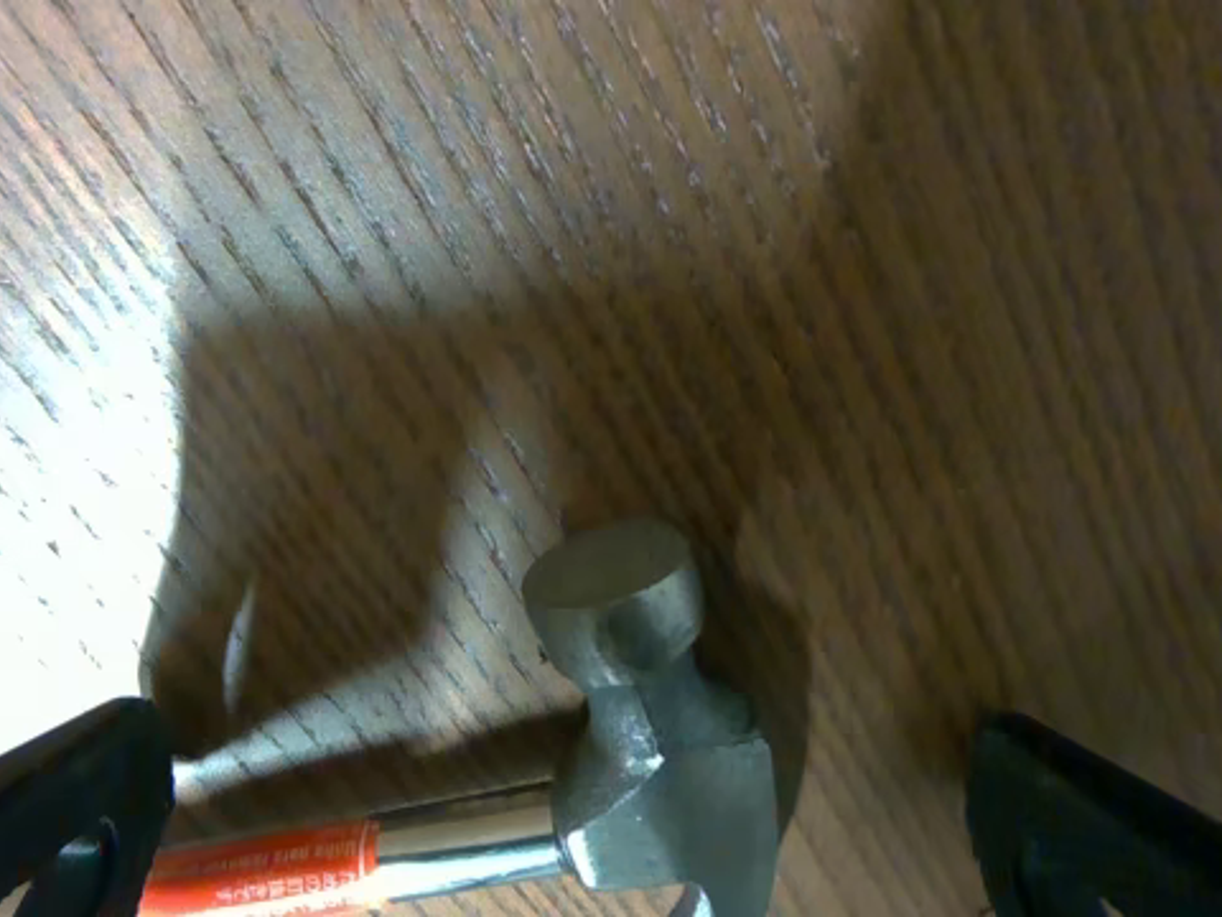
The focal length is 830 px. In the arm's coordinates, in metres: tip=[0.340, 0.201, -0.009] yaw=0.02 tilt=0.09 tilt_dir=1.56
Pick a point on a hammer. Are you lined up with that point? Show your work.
Hammer: at (650, 816)
Where the gripper would land: (566, 751)
Error right in the picture: about 0.008 m
Error up in the picture: about 0.002 m
Picture right, in the arm's axes = (cos(yaw), sin(yaw)) = (cos(0.02), sin(0.02)) = (1.000, 0.020)
Picture up, in the arm's axes = (-sin(yaw), cos(yaw)) = (-0.020, 1.000)
Move = error right * picture right + error up * picture up = 0.008 * (1.000, 0.020) + 0.002 * (-0.020, 1.000) = (0.008, 0.002) m
New position = tip + move = (0.340, 0.201) + (0.008, 0.002) = (0.348, 0.203) m
Length of the move = sqrt(0.008^2 + 0.002^2) = 0.008 m
Lined up (within 0.02 m)? 0.008 < 0.02, so yes
